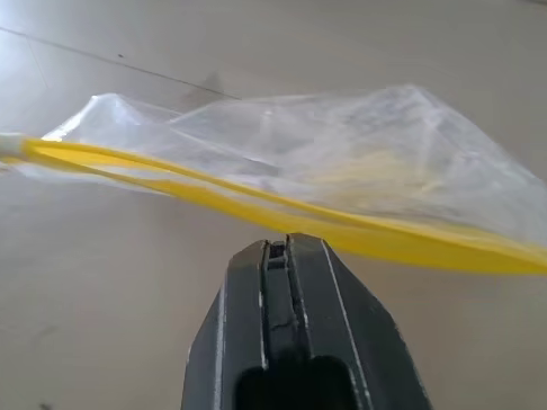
distance from camera to the spot at pixel x=54, y=70 ... 13.8 inches
farther from camera (the spot at pixel x=29, y=33 vs the spot at pixel x=59, y=83) ... The spot at pixel x=29, y=33
farther from camera (the spot at pixel x=75, y=296 vs the spot at pixel x=293, y=252) ... The spot at pixel x=75, y=296
the spot at pixel x=97, y=51 camera depth ... 14.2 inches
the spot at pixel x=117, y=219 depth from viewpoint ... 9.1 inches
Distance (the spot at pixel x=97, y=51, the spot at pixel x=54, y=70) ... 1.5 inches
